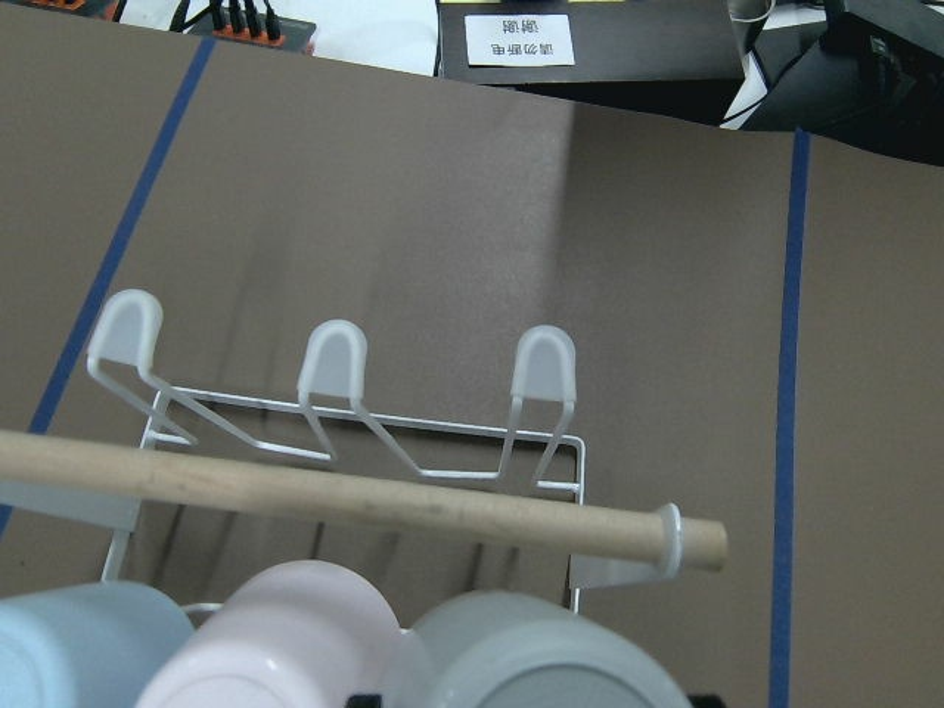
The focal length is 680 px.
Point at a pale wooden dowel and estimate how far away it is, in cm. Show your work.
Location: (267, 490)
Edge pixels: (327, 521), (333, 473)
Size in pixels = √((333 - 327)² + (521 - 473)²) = 48 px
True size ≈ 1.3 cm
Depth = focal length × true size / size in pixels = 680 × 1.3 / 48 = 18.4 cm
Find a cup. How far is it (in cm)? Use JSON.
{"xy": [83, 645], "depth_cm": 19.3}
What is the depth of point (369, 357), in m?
0.39
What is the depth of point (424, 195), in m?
0.42
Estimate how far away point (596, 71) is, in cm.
50.9
